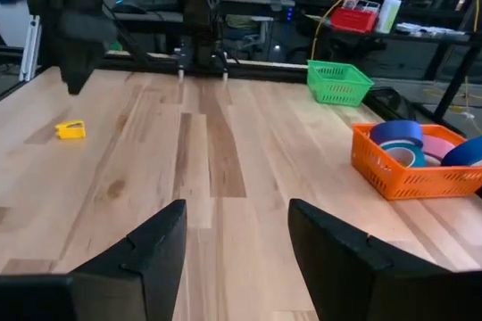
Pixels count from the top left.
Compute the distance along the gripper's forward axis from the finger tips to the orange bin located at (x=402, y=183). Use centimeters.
21 centimeters

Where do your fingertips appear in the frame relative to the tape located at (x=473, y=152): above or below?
Below

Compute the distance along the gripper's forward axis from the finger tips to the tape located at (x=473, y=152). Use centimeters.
22 centimeters

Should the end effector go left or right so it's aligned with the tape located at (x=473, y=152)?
Right

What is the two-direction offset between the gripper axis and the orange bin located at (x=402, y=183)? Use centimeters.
Right 21 centimeters, down 9 centimeters

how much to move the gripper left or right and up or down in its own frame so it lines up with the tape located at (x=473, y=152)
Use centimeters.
Right 29 centimeters, down 5 centimeters

